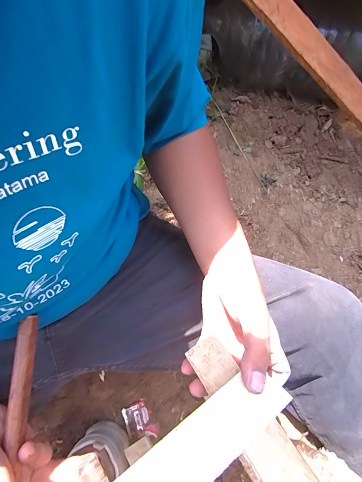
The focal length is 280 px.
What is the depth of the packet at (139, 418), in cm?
48.8
